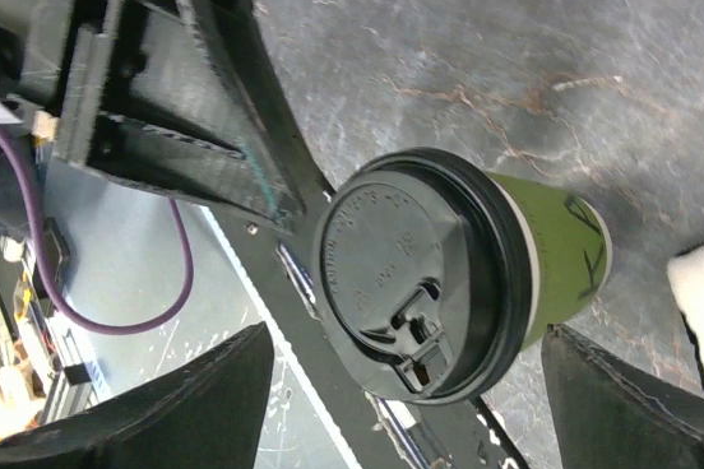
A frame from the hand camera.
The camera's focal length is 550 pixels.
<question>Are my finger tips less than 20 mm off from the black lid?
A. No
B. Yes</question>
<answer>A</answer>
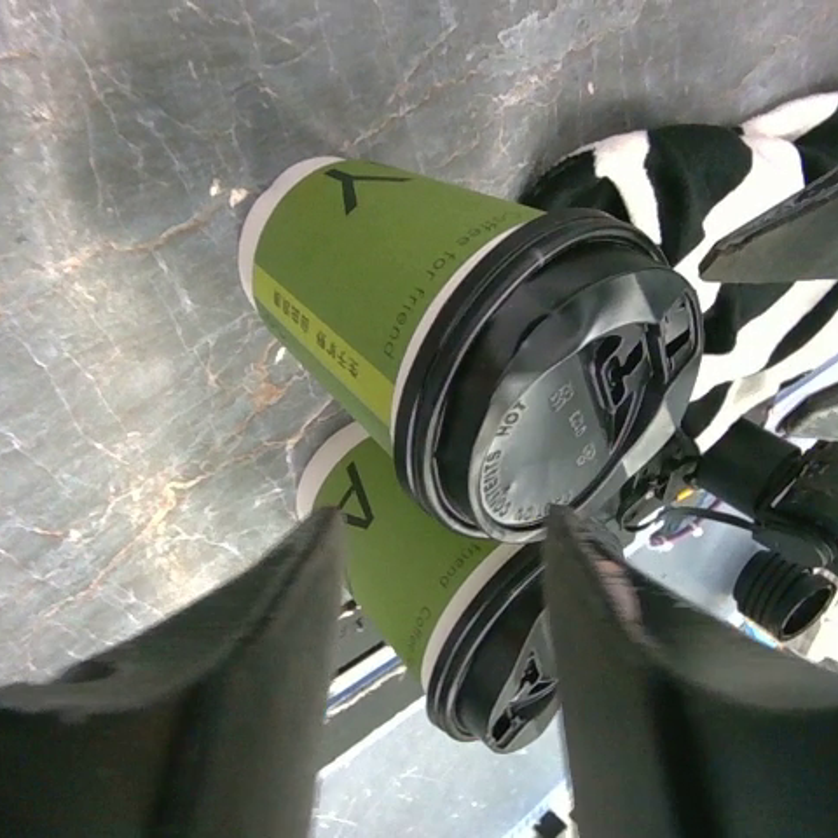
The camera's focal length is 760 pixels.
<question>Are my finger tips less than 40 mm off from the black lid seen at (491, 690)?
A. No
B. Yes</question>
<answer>A</answer>
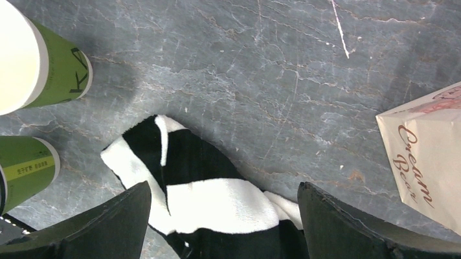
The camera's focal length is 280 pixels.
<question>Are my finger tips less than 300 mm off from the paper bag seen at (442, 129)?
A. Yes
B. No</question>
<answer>A</answer>
